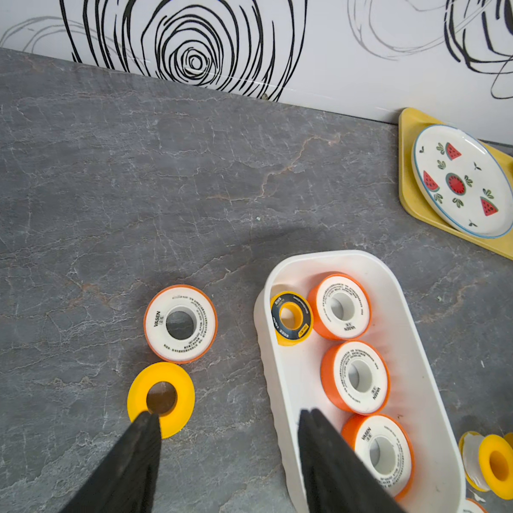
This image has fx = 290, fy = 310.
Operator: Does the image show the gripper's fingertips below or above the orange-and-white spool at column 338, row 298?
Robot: Below.
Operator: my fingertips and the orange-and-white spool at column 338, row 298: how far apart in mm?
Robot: ~284 mm.
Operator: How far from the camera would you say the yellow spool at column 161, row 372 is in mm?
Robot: ~259 mm.
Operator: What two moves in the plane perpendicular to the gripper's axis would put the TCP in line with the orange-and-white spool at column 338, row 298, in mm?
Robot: Right: 132 mm, down: 107 mm.
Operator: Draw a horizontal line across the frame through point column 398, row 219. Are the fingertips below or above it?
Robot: Below.
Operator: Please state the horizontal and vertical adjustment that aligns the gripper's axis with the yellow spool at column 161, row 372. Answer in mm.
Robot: Left: 61 mm, down: 114 mm.
